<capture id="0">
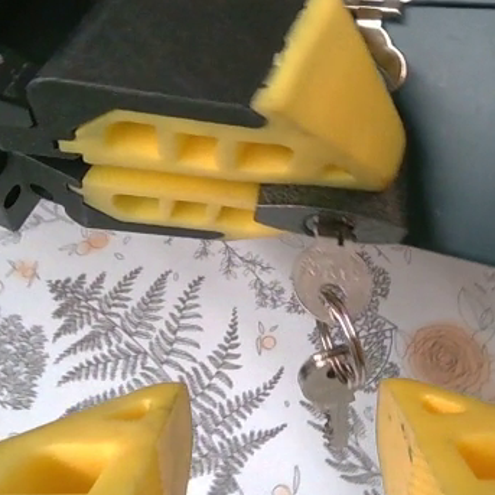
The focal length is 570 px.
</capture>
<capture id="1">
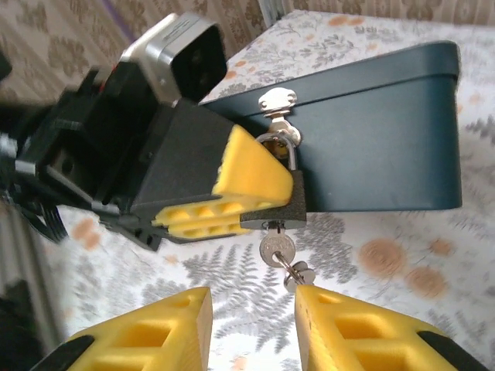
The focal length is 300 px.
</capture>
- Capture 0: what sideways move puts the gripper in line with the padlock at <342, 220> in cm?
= 1.3 right
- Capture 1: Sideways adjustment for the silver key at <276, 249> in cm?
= 1.1 right
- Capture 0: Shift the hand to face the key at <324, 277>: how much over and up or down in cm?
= 0.8 right, 0.9 up
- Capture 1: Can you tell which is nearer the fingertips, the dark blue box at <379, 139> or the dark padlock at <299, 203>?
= dark padlock
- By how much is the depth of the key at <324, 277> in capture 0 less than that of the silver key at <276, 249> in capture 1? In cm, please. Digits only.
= 2.5
